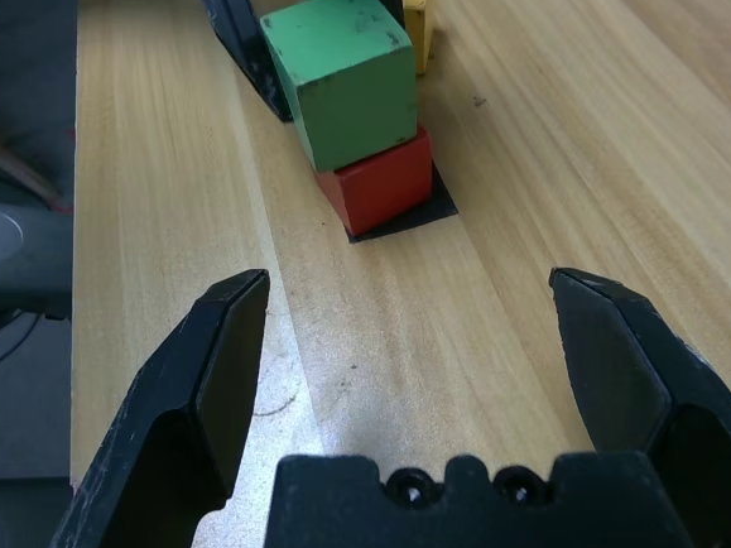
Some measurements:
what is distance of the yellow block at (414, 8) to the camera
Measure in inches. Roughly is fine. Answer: 9
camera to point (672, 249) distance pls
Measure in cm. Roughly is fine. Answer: 20
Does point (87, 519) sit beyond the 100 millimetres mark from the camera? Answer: no
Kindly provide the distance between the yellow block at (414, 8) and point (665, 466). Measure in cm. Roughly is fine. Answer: 21
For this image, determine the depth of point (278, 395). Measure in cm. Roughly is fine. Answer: 18
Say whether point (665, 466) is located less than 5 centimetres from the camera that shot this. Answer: no
